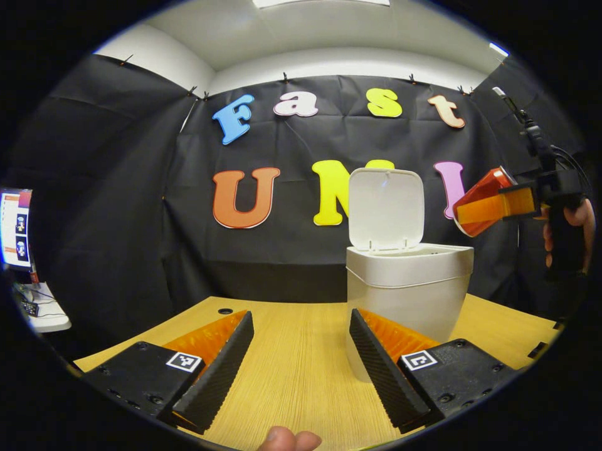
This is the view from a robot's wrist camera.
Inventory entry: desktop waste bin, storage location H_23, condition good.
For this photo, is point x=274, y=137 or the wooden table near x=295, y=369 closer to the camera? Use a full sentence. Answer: Between point x=274, y=137 and the wooden table near x=295, y=369, the lens is nearest to the wooden table near x=295, y=369.
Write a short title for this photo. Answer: Robot grippers at work
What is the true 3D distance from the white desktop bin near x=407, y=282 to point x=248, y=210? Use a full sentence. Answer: The vector from the white desktop bin near x=407, y=282 to point x=248, y=210 has a length of 67.6 centimetres.
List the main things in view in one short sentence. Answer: There is a white bin with its lid up, a wooden table, colourful letters on a black backdrop, gripper jaws and a red object held at the right.
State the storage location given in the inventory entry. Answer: H_23
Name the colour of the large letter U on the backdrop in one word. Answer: Orange
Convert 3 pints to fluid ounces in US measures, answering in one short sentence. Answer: Three US pints equal 48 US fluid ounces.
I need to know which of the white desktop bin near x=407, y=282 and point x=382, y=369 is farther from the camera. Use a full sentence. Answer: Of the white desktop bin near x=407, y=282 and point x=382, y=369, the one sitting further away is the white desktop bin near x=407, y=282.
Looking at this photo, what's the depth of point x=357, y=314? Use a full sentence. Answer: Measured from the camera, point x=357, y=314 is 13.5 centimetres away.
